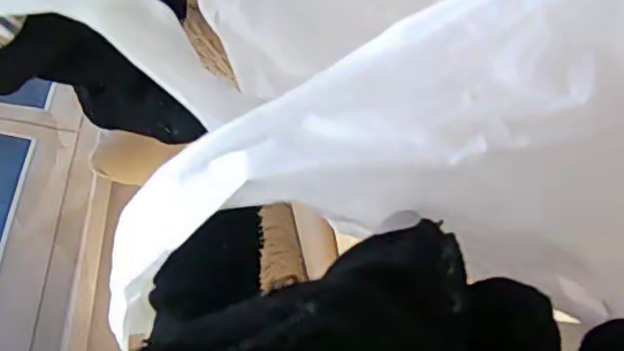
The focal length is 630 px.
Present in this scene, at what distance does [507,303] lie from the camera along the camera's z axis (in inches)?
4.41

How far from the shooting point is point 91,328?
1.746ft

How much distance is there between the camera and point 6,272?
0.55 metres

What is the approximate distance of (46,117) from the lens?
738 millimetres

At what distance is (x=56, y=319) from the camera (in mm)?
527

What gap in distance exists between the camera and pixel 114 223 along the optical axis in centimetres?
64.0
